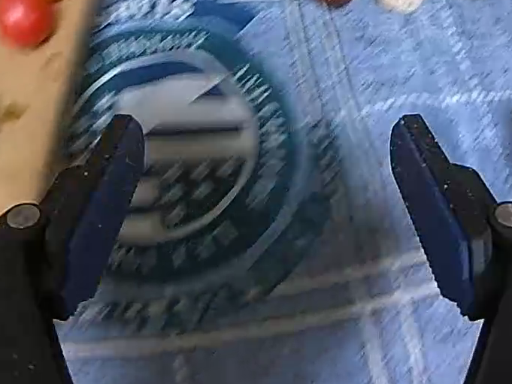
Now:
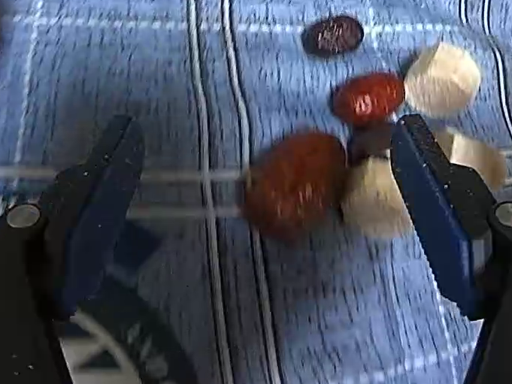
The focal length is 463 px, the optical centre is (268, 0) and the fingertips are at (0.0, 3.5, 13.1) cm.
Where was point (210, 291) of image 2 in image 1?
[294, 42]
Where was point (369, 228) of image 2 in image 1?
[402, 1]
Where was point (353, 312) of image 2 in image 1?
[398, 56]
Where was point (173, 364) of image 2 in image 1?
[274, 90]
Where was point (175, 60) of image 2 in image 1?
out of view
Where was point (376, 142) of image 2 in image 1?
out of view
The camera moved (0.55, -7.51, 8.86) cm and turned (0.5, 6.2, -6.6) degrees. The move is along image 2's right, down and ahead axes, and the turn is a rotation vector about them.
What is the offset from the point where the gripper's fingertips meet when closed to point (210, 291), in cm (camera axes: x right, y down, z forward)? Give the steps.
In image 1: (294, 42)
Lens distortion: too large to triangulate
Estimated depth ≈ 13.1 cm
Right of the camera ≈ -1.9 cm
Down from the camera ≈ 9.7 cm
From the fingertips = (right, down, depth) - fingertips = (-1.9, 9.7, 13.1) - (0.0, 3.5, 13.1) = (-1.9, 6.2, 0.0) cm
Between the fingers? no
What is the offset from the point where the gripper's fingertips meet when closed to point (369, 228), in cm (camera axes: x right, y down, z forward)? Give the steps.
In image 1: (402, 1)
Lens distortion: too large to triangulate
Estimated depth ≈ 14.7 cm
Right of the camera ≈ 3.6 cm
Down from the camera ≈ 8.1 cm
From the fingertips = (right, down, depth) - fingertips = (3.6, 8.1, 14.7) - (0.0, 3.5, 13.1) = (3.6, 4.6, 1.6) cm
Between the fingers? no
